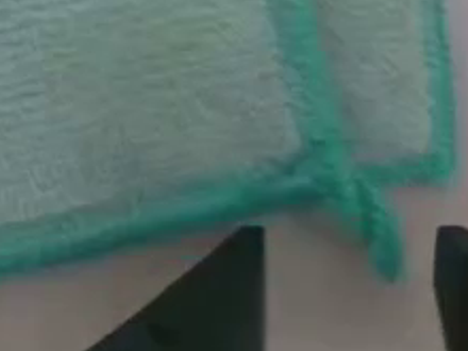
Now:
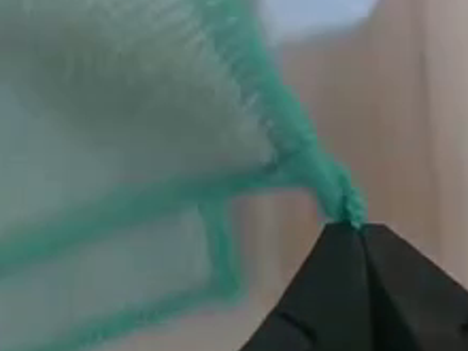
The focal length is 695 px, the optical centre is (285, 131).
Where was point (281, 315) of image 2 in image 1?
on the gripper
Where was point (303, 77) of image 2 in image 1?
out of view
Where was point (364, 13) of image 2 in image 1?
out of view
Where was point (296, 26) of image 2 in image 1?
out of view
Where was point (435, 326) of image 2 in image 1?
on the gripper
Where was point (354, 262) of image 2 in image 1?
on the gripper
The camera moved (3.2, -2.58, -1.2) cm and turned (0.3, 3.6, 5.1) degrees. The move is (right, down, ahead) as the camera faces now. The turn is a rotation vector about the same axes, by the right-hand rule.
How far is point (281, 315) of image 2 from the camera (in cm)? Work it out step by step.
Match in image 1: it moves with the camera, so can't triangulate
Estimated depth ≈ 7.4 cm
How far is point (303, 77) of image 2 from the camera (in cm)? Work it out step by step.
Match in image 1: out of view, so can't triangulate
Estimated depth ≈ 13.8 cm
